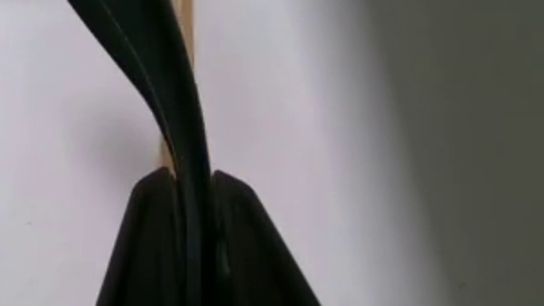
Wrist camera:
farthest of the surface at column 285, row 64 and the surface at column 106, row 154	surface at column 285, row 64
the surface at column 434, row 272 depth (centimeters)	23.9
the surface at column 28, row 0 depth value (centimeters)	22.1
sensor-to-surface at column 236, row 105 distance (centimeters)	23.4
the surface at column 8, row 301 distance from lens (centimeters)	19.2
